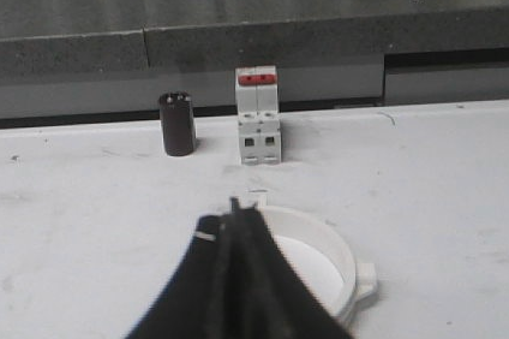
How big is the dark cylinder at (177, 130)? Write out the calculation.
True size ≈ 5.6 cm
Opposite edges: (173, 93), (181, 155)
Apparent size = √((181 - 173)² + (155 - 93)²) = 63 px
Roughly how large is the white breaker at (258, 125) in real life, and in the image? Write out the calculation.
True size ≈ 8.1 cm
Opposite edges: (255, 68), (261, 162)
Apparent size = √((261 - 255)² + (162 - 68)²) = 94 px
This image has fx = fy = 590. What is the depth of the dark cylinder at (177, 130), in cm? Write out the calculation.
Distance = focal length × true size / apparent size = 590 × 5.6 / 63 = 52.4 cm
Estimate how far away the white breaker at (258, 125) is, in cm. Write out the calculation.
Distance = focal length × true size / apparent size = 590 × 8.1 / 94 = 50.8 cm
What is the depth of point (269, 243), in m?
0.099
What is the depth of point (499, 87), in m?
0.575
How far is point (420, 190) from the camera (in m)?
0.455
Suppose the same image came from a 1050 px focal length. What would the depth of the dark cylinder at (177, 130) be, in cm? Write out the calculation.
Distance = focal length × true size / apparent size = 1050 × 5.6 / 63 = 93.3 cm
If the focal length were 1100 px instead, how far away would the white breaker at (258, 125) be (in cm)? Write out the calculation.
Distance = focal length × true size / apparent size = 1100 × 8.1 / 94 = 94.8 cm
